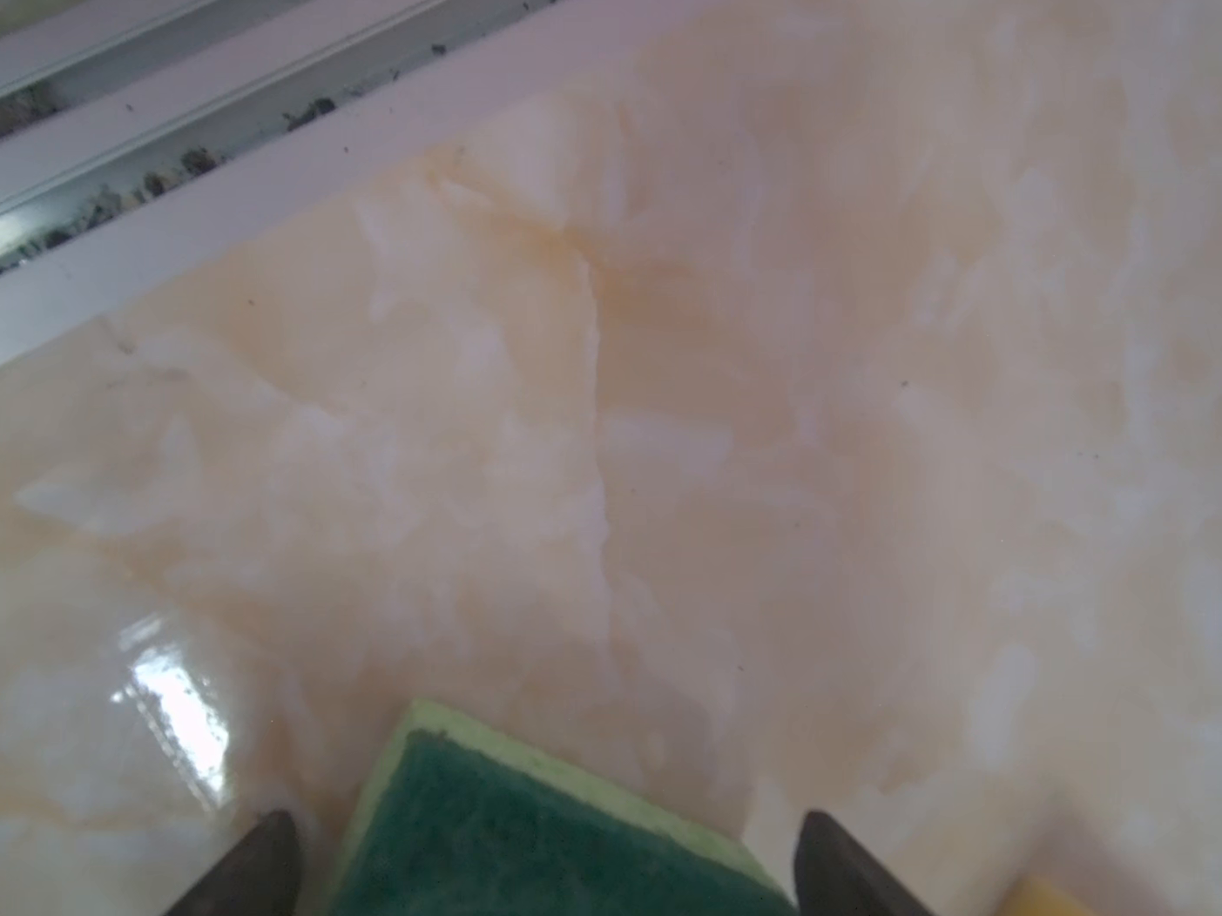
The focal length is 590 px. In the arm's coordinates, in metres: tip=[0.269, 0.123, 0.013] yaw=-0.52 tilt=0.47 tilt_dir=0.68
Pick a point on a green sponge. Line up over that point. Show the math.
Green sponge: at (537, 905)
Spot straight below the gripper: (537, 849)
Offset right in the picture ≈ -0.002 m
Offset up in the picture ≈ -0.001 m
Picture right, in the arm's axes = (cos(yaw), sin(yaw)) = (cos(-0.52), sin(-0.52)) = (0.868, -0.497)
Picture up, in the arm's axes = (-sin(yaw), cos(yaw)) = (0.497, 0.868)
Move = offset right · picture right + offset up · picture up = -0.002 · (0.868, -0.497) + (-0.001) · (0.497, 0.868) = (-0.002, 0.000) m
New position = tip + move = (0.269, 0.123) + (-0.002, 0.000) = (0.267, 0.123) m
Distance to move = √((-0.002)² + 0.000²) = 0.002 m
Already lined up (within 0.02 m)? 0.002 < 0.02, so yes
